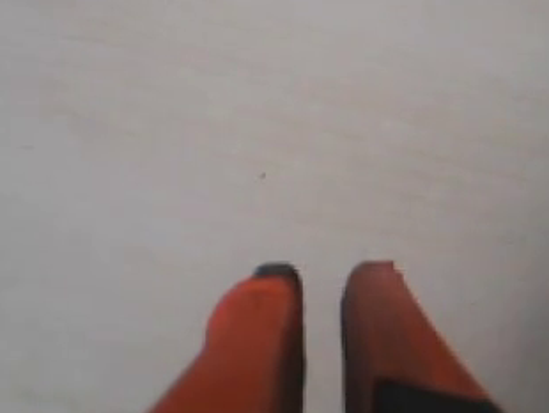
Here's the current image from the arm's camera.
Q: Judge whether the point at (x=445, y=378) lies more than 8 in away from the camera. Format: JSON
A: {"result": false}
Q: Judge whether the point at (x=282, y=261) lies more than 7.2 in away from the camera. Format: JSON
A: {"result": true}
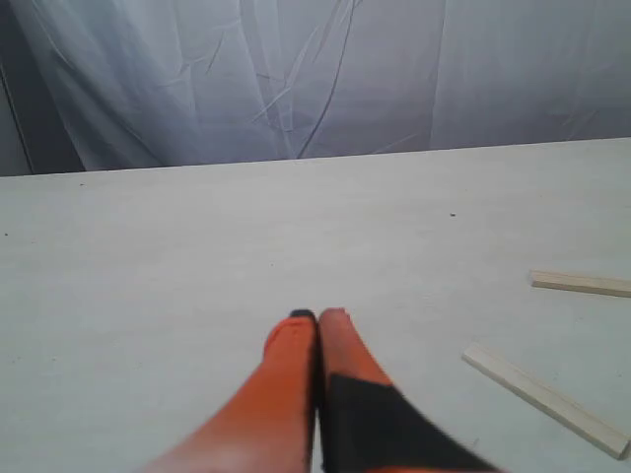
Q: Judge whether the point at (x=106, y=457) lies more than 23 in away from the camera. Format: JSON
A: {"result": false}
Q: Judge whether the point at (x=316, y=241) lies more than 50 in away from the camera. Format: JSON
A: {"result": false}
